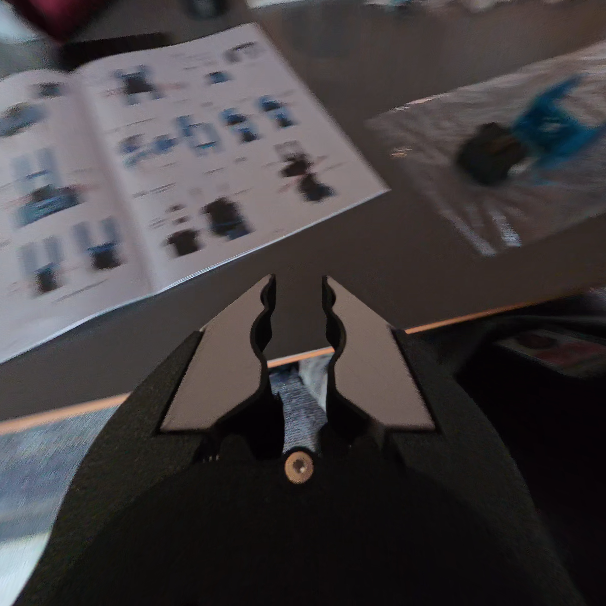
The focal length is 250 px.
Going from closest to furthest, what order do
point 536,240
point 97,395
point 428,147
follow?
point 97,395
point 536,240
point 428,147

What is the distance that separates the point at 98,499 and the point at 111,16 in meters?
0.51

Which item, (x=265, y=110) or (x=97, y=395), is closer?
(x=97, y=395)

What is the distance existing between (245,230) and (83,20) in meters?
0.36

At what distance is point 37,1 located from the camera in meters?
0.26

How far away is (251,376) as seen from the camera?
7.6 cm

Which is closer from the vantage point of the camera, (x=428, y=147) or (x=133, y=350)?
(x=133, y=350)

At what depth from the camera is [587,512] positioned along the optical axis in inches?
4.02

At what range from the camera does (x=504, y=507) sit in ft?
0.16

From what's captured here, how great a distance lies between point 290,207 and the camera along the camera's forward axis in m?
0.22

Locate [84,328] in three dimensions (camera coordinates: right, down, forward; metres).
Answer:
(-0.162, 0.019, 0.189)

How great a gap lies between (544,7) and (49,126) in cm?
57.1

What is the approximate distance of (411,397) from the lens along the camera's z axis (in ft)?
0.23

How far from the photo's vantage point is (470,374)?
239 mm

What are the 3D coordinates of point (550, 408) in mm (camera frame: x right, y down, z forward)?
(135, 58, 139)

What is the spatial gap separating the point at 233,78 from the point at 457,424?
1.192ft

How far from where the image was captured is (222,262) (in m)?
0.20

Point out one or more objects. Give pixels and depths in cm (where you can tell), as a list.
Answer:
- clear plastic bag [449, 194]
- dark grey table [377, 262]: 20.4 cm
- open instruction booklet [164, 157]: 23.6 cm
